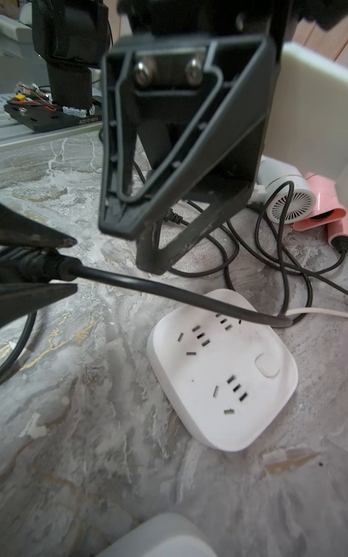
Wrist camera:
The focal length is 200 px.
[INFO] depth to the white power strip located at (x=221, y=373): 5.5 inches.
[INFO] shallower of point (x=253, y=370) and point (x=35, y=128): Point (x=253, y=370).
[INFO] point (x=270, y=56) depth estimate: 2.6 inches.
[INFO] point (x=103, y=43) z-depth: 10.7 inches.
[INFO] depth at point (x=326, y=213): 13.1 inches.
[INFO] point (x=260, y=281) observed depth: 9.7 inches.
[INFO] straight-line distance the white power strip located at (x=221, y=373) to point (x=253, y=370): 1.0 inches.
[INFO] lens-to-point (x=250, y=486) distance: 5.2 inches.
